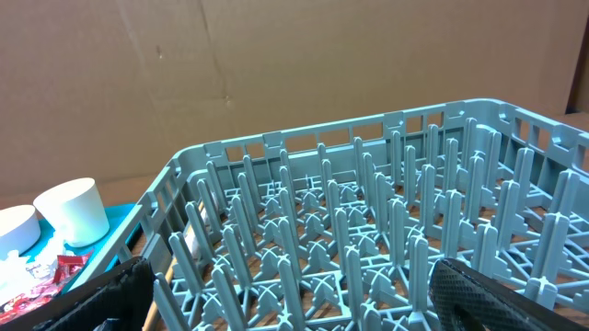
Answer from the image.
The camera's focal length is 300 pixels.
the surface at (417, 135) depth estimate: 455 millimeters
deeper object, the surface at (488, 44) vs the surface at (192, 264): the surface at (488, 44)
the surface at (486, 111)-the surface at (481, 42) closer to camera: the surface at (486, 111)
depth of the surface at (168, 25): 529 millimeters
